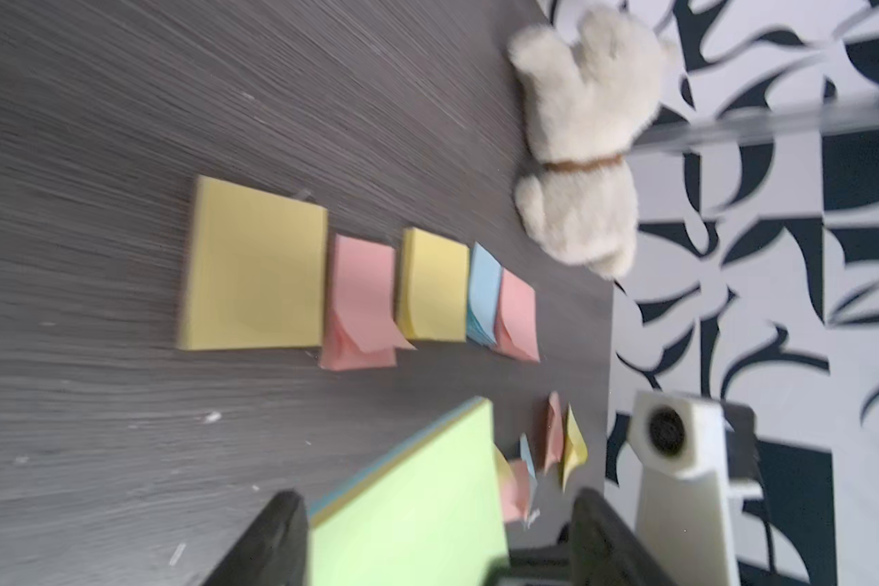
Input: What is the Euclidean distance from the gripper fingertips to the white plush toy seen at (593,84) in centimetres? Digits only.
Output: 42.7
